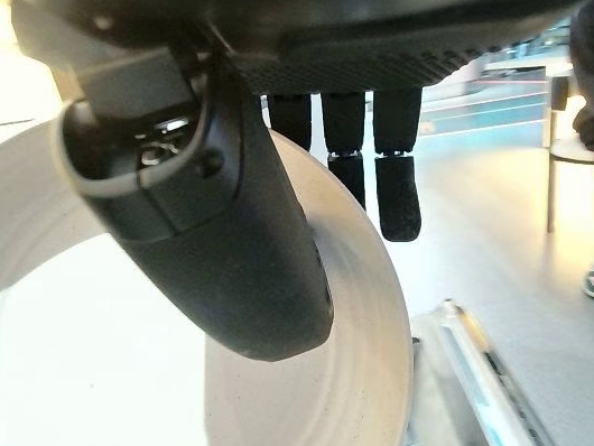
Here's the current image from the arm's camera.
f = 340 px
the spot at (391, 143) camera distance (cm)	13.1
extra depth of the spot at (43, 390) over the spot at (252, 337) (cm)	5.9
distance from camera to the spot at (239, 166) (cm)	5.4
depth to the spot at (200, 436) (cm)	13.2
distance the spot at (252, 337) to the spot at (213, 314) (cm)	1.3
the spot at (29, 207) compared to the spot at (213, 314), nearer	spot at (213, 314)
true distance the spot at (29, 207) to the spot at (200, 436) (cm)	10.5
